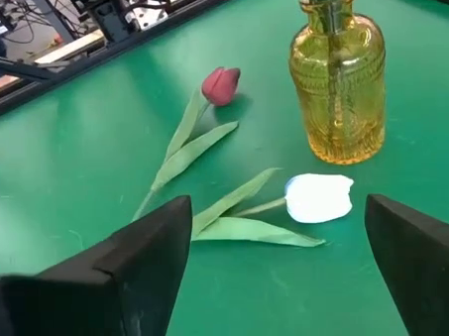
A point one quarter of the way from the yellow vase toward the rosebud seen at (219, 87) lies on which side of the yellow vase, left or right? left
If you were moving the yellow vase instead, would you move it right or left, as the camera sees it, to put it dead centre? left
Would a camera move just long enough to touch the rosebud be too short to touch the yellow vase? no
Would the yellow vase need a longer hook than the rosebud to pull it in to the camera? no
